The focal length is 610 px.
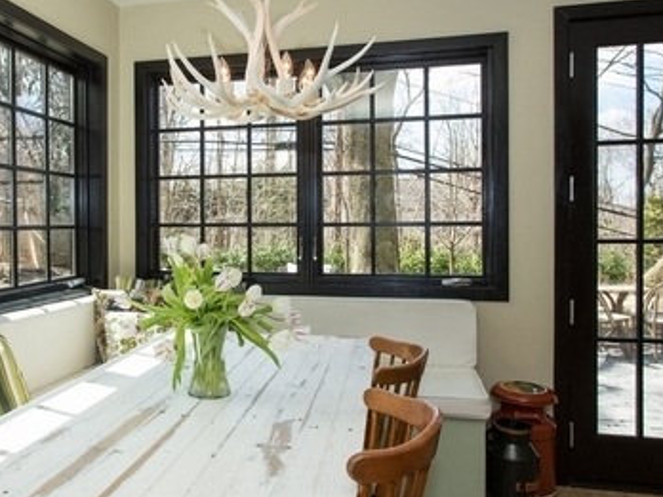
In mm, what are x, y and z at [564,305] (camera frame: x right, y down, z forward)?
(1235, 311, 3496)

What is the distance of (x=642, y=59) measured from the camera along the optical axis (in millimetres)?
3451

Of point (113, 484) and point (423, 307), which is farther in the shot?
point (423, 307)

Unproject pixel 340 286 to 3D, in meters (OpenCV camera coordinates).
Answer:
(0.04, 0.23, 3.68)

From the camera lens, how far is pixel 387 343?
8.08ft

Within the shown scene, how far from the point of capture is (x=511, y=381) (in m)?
3.44

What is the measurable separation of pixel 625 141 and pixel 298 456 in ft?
8.99

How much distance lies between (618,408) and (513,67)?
191cm

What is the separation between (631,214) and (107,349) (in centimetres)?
291

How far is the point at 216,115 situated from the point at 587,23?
2308 millimetres

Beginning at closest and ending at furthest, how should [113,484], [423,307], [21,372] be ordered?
[113,484], [21,372], [423,307]

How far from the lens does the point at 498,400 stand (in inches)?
128

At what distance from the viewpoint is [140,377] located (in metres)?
2.13

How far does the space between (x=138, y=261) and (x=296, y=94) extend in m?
2.22

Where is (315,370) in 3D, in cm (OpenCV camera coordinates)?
(-7, 47, 235)

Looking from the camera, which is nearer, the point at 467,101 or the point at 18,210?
the point at 18,210

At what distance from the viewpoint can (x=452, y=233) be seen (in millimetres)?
3647

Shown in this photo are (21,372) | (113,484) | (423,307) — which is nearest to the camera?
(113,484)

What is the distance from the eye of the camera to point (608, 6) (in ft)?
11.3

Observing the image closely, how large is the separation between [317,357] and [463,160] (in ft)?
5.36

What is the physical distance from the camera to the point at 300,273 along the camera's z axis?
3724 mm

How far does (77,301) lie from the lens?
10.5 feet

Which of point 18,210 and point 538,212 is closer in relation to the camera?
point 18,210
